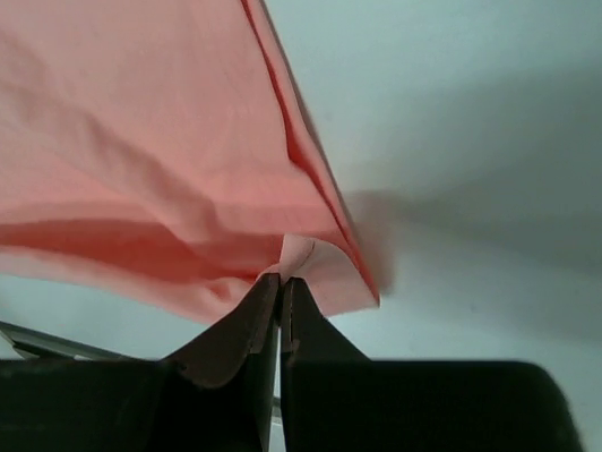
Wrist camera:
- the point at x=199, y=170 range from camera (mm): 205
- the point at x=199, y=235 or the point at x=595, y=77 farther away: point at x=199, y=235
- depth of the point at x=289, y=341 (mm): 90
- the point at x=61, y=448 range from camera (mm): 30
- distance camera to the point at x=105, y=257 (mm): 300
- direct distance the point at x=61, y=448–the point at x=557, y=0 (mm): 132
